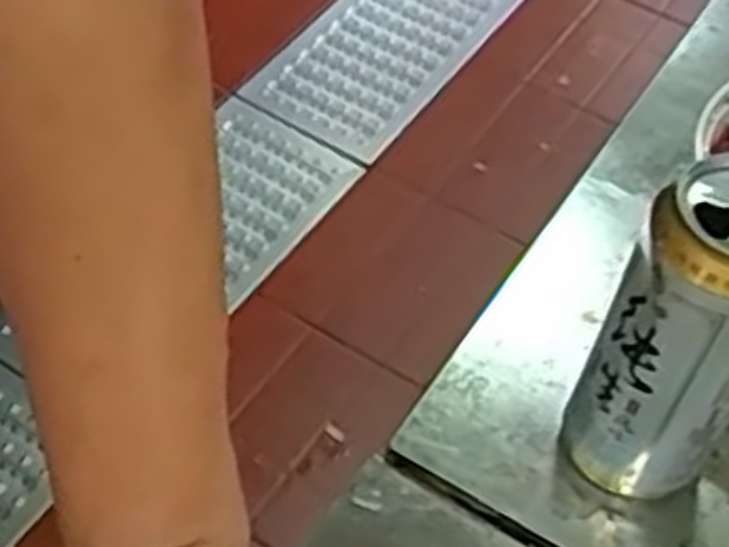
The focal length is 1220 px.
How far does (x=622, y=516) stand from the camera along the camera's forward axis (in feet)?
1.88

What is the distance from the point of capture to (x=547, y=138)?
192.3 centimetres

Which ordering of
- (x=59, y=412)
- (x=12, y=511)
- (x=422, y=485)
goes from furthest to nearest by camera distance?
(x=12, y=511)
(x=422, y=485)
(x=59, y=412)

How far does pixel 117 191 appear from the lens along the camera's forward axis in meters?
0.37

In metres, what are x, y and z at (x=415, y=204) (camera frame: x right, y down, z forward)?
(0.072, -0.100, 1.791)

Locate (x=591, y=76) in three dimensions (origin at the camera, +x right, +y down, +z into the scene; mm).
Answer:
(363, -318, 2007)

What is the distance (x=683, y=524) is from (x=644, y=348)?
0.392 feet

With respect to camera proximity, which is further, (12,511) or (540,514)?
(12,511)

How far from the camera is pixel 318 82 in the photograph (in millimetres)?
1927

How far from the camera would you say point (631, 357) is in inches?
19.71

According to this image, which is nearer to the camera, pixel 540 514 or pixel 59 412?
pixel 59 412

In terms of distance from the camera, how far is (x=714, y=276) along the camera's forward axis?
1.475 feet

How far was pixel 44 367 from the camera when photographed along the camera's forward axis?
15.36 inches

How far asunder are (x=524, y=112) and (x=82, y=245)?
1.65 metres

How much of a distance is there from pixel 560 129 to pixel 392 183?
303mm

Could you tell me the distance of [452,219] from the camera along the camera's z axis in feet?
5.80

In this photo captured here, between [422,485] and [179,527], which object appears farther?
[422,485]

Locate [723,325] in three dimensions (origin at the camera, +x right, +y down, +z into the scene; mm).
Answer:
(133, 19, 465)

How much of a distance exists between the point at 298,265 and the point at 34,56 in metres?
1.37

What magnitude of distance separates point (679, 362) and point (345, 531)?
168mm

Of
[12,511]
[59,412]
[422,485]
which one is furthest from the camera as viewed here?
[12,511]

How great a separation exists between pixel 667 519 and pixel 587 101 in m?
1.47

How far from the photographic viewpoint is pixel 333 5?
2058mm
